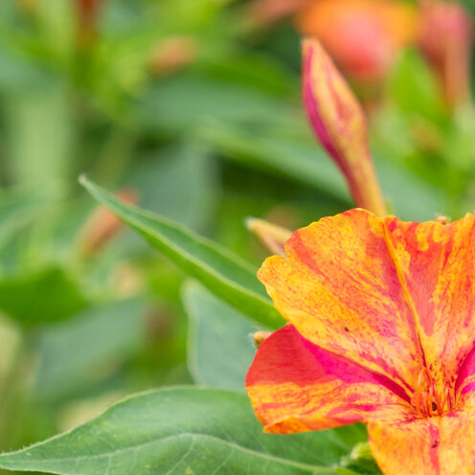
How far from the camera would you say the trumpet-shaped flower near [416, 338] is, in inches? Return JSON.
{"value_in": 5.6}
Quick one: depth of the broad green leaf near [195, 258], in inches? Return JSON.
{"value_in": 6.0}
So how far is the flower petal near [348, 293] from the broad green leaf near [195, 258], in inches? Return JSON.
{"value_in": 0.8}
Need depth of the flower petal near [348, 293] from the camera. Measure in inches. Return JSON.
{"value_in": 5.5}
Estimate the distance between the camera and the spot at [298, 340]. Measure in inches. Return JSON.
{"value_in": 5.3}
